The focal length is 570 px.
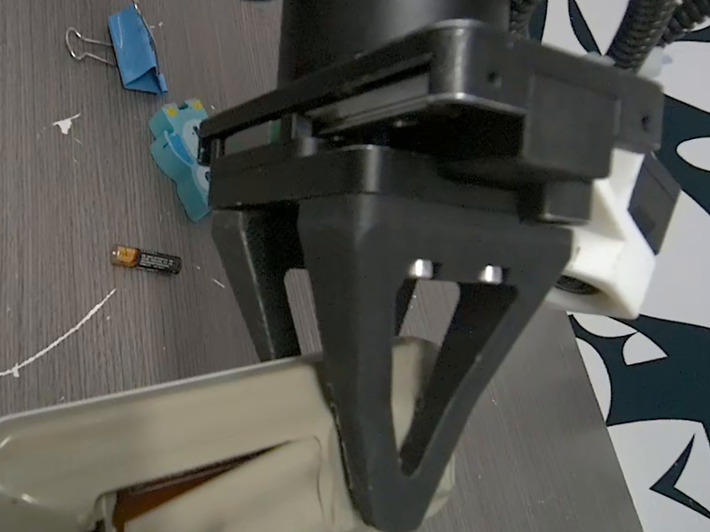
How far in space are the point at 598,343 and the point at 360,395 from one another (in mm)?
672

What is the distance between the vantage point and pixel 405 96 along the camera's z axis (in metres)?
0.115

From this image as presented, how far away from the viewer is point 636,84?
137 millimetres

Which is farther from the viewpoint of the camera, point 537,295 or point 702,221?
point 702,221

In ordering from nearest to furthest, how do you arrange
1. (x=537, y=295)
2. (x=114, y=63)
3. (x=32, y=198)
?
(x=537, y=295) < (x=32, y=198) < (x=114, y=63)

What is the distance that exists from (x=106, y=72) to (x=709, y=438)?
65.8cm

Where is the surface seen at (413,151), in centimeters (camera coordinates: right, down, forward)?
(1.0, -2.2, 12.4)

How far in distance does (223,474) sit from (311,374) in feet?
0.107

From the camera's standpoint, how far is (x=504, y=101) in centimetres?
11.2

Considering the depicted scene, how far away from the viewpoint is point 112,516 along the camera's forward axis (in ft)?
0.343

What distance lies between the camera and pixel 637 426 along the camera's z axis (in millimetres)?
721

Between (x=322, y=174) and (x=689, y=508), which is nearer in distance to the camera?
(x=322, y=174)

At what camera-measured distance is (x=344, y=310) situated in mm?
127

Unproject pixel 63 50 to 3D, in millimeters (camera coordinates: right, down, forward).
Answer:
(-177, -125, 313)

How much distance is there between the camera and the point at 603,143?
13.2 cm

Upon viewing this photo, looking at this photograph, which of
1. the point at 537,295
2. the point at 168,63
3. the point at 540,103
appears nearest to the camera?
the point at 540,103

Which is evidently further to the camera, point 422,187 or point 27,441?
point 422,187

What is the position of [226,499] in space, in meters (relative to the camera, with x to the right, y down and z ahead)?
(-0.028, 0.047, 0.120)

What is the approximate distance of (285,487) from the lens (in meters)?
0.131

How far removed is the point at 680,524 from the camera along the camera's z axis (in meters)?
0.690

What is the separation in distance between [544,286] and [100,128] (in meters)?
0.263

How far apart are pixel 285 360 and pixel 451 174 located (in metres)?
0.057

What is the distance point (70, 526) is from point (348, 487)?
2.75 inches
